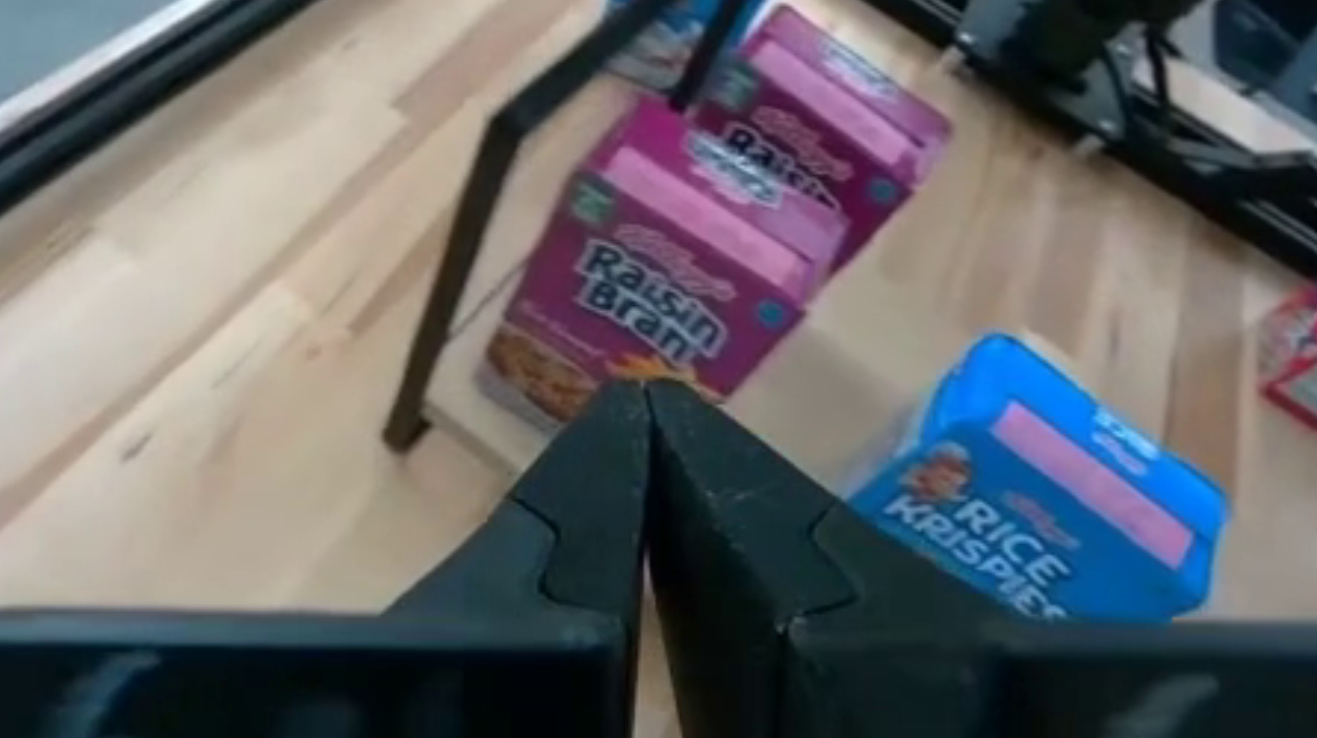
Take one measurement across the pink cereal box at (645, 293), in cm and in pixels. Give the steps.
Actual size ≈ 7.1 cm
Edges: (547, 231), (756, 364)
Size in pixels = √((756 − 547)² + (364 − 231)²) = 248 px
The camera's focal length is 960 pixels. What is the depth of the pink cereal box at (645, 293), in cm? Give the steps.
Depth = focal length × actual size / size in pixels = 960 × 7.1 / 248 = 27.5 cm
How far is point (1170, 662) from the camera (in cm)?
3.5
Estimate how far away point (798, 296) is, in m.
0.25
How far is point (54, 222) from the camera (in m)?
0.39
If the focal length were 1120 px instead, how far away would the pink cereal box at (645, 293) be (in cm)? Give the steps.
Depth = focal length × actual size / size in pixels = 1120 × 7.1 / 248 = 32.1 cm
